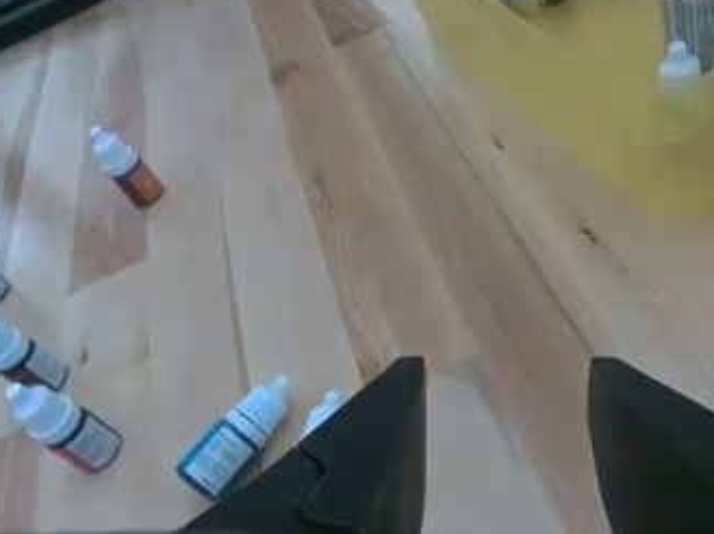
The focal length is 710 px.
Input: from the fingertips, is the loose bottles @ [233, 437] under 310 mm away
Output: yes
